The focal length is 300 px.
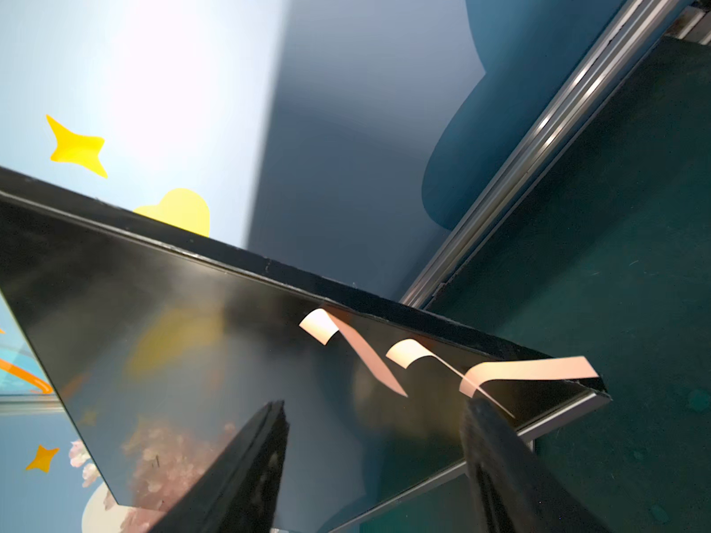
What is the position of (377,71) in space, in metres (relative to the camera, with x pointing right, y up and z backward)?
(0.029, 0.228, -0.362)

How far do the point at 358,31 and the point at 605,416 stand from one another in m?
0.512

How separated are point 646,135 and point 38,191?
54.6 cm

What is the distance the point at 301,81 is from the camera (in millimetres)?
359

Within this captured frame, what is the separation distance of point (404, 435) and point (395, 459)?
5.4 centimetres

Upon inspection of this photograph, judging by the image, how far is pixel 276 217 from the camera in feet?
1.633

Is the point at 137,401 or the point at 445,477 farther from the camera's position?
the point at 445,477

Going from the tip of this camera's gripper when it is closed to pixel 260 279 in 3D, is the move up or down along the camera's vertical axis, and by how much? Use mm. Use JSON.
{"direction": "up", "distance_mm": 41}

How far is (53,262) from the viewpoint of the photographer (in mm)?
153

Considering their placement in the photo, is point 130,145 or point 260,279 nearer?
point 260,279

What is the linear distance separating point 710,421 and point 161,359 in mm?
476

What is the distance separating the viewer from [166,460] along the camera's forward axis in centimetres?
35.1

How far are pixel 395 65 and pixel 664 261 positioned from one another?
14.67 inches

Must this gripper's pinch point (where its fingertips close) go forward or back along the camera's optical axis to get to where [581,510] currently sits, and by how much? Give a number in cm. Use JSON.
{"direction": "back", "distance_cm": 3.8}

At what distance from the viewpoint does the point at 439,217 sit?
1.786ft

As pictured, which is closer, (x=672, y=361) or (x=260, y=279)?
(x=260, y=279)

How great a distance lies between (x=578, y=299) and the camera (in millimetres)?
396

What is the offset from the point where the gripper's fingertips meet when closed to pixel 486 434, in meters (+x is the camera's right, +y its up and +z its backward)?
(0.028, 0.003, 0.014)

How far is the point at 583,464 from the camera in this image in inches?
14.58

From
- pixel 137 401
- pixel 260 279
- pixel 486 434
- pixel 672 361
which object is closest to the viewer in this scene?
pixel 486 434

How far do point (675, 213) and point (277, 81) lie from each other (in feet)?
1.554

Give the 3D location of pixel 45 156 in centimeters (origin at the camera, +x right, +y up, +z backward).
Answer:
(-38.4, 12.8, -37.9)

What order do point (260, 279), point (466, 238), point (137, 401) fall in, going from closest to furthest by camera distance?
point (260, 279) → point (137, 401) → point (466, 238)

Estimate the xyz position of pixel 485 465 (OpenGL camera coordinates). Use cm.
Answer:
(3.7, -5.2, -8.5)

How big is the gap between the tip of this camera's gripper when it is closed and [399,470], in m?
0.264

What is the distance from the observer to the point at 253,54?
33.5 cm

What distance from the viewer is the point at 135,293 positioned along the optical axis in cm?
16.4
